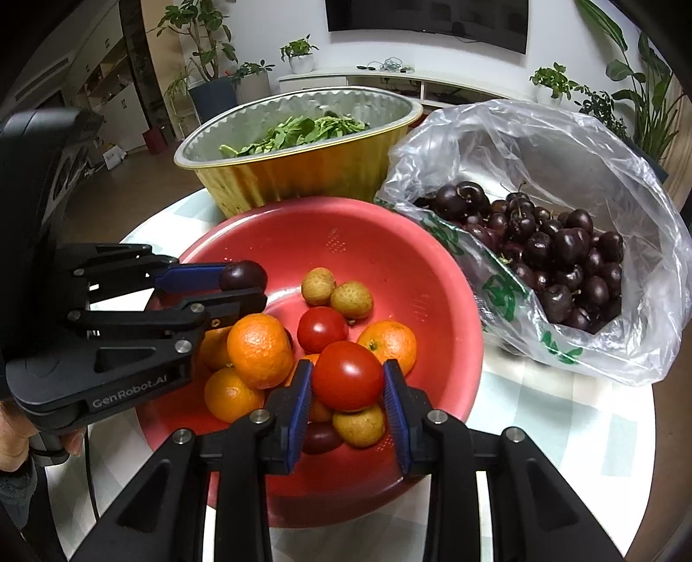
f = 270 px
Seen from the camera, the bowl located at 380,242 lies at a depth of seven inches.
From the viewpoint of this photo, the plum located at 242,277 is six inches away.
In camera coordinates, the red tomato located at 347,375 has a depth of four inches.
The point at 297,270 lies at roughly eight inches from the camera.
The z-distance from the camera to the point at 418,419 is three inches.
